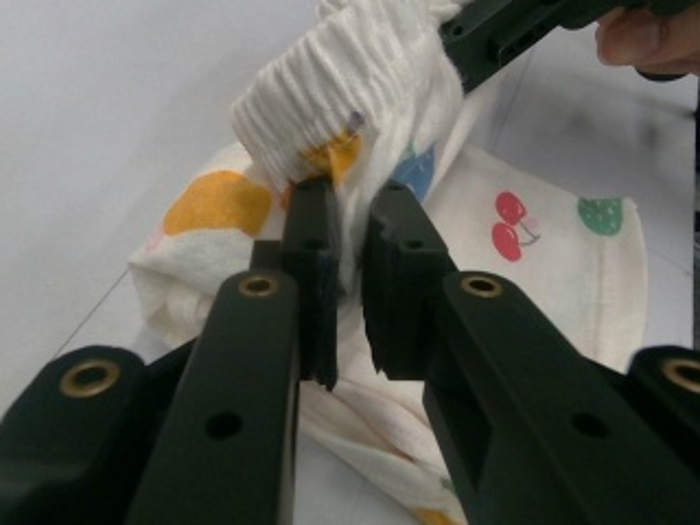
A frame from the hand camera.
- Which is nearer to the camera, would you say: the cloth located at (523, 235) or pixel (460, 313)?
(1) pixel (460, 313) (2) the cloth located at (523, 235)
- 1
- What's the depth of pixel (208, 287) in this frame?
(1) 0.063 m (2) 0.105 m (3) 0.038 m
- 2
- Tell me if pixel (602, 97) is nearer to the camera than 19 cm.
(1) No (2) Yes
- 1
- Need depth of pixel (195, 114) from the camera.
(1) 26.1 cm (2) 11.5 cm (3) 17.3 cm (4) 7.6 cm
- 3
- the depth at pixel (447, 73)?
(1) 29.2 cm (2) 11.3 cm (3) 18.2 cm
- 2
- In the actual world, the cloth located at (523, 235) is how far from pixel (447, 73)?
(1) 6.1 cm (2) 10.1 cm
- 2
